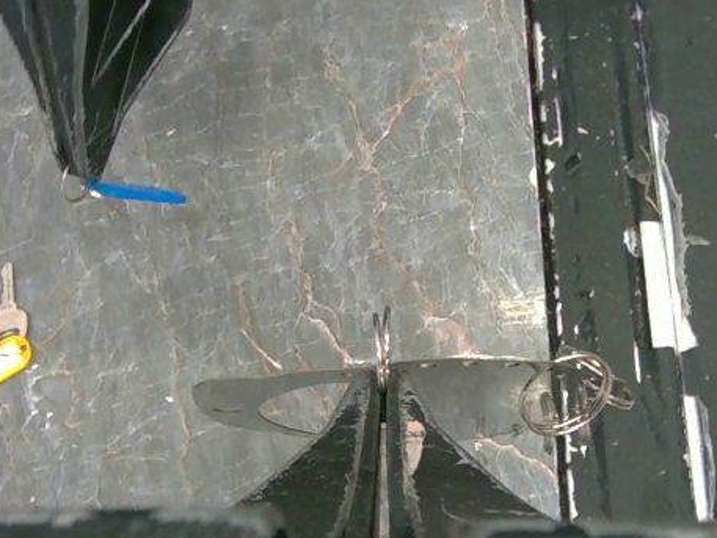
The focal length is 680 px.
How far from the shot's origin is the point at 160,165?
0.432 metres

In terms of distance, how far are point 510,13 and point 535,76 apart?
46 millimetres

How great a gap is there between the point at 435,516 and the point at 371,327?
0.302 m

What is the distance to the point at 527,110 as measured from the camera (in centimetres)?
39.6

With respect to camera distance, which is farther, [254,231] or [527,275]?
[254,231]

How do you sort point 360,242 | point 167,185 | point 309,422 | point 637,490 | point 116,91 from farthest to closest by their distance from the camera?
point 167,185
point 360,242
point 309,422
point 637,490
point 116,91

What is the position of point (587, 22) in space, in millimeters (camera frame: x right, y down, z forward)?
(137, -147, 405)

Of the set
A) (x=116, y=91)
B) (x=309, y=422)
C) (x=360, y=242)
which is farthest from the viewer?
(x=360, y=242)

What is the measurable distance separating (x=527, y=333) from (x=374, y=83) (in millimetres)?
180

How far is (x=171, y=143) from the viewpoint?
1.428 ft

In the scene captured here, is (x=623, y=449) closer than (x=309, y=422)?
Yes

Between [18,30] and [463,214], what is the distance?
0.770ft

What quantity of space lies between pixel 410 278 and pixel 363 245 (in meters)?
0.034

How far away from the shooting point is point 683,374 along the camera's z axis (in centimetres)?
33.3

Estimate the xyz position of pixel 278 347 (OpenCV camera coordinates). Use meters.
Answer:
(-0.044, 0.044, 0.382)

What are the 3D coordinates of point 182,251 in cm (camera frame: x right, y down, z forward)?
(-10.4, -1.0, 41.1)

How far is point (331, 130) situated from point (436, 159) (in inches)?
2.65

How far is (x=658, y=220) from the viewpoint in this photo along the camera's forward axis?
36.2 centimetres

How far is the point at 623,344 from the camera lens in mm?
346

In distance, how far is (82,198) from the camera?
43.6 cm

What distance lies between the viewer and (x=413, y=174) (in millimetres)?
397

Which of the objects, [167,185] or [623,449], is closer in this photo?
[623,449]

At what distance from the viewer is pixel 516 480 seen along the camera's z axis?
0.337 metres
